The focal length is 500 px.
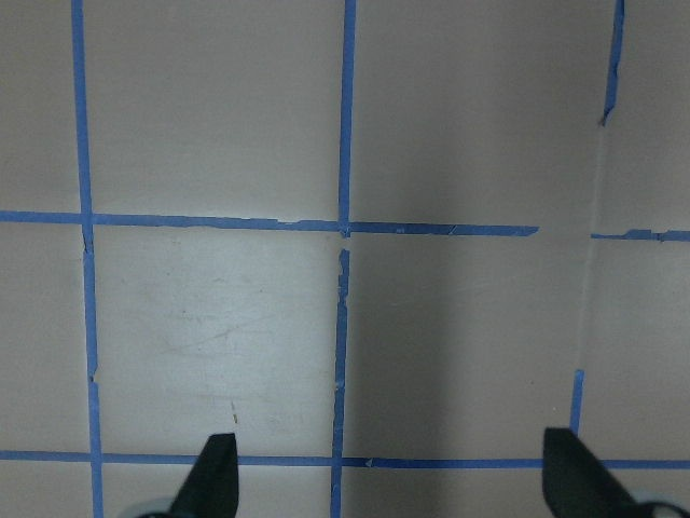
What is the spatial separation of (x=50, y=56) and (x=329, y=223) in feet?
0.949

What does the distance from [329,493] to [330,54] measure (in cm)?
43.1

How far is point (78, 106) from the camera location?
449mm

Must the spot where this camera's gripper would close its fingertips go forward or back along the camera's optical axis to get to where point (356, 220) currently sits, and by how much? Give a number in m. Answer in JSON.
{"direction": "forward", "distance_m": 0.312}

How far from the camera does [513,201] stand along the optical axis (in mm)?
474

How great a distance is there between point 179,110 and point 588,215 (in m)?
0.395

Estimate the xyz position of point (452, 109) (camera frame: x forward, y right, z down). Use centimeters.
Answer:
(46.0, 9.4, -13.7)

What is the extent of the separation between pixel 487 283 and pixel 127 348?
35.6 cm

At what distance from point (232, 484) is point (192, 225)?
360 mm

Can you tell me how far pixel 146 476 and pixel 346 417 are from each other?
0.213 m

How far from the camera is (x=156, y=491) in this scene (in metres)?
0.508

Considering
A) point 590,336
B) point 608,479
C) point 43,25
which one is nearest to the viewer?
point 608,479

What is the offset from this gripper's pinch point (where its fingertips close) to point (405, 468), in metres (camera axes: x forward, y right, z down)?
(0.352, 0.046, 0.158)

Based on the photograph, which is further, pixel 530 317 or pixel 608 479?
pixel 530 317

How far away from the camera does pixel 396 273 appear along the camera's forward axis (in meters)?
0.481

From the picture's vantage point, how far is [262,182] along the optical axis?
46.4 centimetres

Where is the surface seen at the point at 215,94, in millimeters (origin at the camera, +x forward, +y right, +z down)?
(451, -122, -148)

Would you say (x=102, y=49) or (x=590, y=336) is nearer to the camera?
(x=102, y=49)

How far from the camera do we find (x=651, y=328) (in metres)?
0.499

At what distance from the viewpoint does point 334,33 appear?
1.464 ft

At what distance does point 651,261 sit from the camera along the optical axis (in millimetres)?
488

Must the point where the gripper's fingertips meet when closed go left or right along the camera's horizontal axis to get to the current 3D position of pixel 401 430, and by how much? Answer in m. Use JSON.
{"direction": "right", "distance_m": 0.041}

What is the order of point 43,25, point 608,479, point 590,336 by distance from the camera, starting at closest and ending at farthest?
point 608,479, point 43,25, point 590,336

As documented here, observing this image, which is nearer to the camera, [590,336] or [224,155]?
[224,155]

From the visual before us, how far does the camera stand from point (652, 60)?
459mm

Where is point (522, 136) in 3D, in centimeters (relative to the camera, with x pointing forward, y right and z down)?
(46.5, 16.1, -11.3)

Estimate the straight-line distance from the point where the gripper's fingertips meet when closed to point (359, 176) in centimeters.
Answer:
33.4
